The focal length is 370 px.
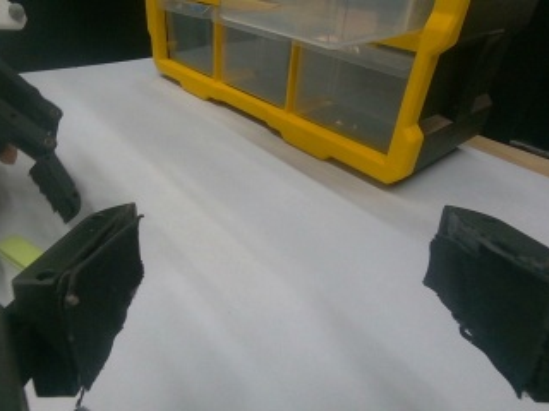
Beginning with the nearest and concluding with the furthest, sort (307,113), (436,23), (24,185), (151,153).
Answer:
1. (436,23)
2. (24,185)
3. (151,153)
4. (307,113)

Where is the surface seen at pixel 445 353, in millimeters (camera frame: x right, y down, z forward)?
(85, 74, 191)

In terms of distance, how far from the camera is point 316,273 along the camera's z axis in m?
0.230

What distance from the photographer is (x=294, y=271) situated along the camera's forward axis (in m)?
0.229

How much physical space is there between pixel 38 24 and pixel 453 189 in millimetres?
563

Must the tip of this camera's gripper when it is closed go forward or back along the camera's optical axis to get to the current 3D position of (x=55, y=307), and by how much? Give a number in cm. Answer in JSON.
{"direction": "back", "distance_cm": 5.1}

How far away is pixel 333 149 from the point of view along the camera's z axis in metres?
0.335

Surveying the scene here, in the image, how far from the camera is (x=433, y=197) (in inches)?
12.43

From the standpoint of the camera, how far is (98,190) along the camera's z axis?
0.280m

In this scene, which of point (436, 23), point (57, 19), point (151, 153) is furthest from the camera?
point (57, 19)

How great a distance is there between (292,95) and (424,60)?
0.138 metres

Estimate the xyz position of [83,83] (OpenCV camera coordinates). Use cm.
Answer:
(-25.5, -16.4, 47.8)

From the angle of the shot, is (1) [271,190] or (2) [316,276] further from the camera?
(1) [271,190]

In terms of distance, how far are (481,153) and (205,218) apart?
29.7 centimetres

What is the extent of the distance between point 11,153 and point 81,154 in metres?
0.087

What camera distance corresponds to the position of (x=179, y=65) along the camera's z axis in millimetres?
487

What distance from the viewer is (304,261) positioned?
0.779ft

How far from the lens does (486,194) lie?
1.079 ft

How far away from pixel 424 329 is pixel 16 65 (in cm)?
58.9

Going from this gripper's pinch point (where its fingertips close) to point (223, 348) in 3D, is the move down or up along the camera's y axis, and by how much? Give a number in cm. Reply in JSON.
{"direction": "down", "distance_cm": 6.4}

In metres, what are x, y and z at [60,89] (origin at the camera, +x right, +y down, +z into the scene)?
(-0.271, -0.147, 0.452)

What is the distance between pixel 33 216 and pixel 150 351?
0.474 ft

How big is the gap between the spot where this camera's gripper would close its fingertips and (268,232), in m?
0.147

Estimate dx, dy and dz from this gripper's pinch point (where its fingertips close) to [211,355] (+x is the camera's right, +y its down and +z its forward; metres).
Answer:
(-0.031, 0.066, 0.064)

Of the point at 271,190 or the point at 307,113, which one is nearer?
the point at 271,190

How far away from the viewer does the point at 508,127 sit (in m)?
1.471

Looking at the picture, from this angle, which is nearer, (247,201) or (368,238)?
(368,238)
